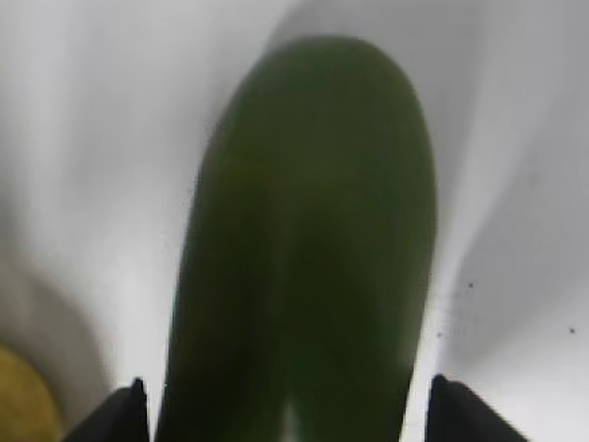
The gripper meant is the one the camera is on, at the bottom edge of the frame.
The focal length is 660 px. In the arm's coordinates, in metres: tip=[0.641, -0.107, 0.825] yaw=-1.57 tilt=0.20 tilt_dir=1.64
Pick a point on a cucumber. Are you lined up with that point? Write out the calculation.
Cucumber: pixel (303, 289)
Spot straight below the gripper: (286, 430)
Error right in the picture ≈ 0.004 m
Error up in the picture ≈ 0.034 m
Picture right, in the arm's axes = (cos(yaw), sin(yaw)) = (cos(-1.57), sin(-1.57)) = (0.001, -1.000)
Picture up, in the arm's axes = (-sin(yaw), cos(yaw)) = (1.000, 0.001)
Move = error right × picture right + error up × picture up = 0.004 × (0.001, -1.000) + 0.034 × (1.000, 0.001) = (0.034, -0.004) m
New position = tip + move = (0.641, -0.107) + (0.034, -0.004) = (0.675, -0.111) m
Distance to move = √(0.034² + (-0.004)²) = 0.034 m
Lined up (within 0.02 m)? 0.034 ≥ 0.02, so no
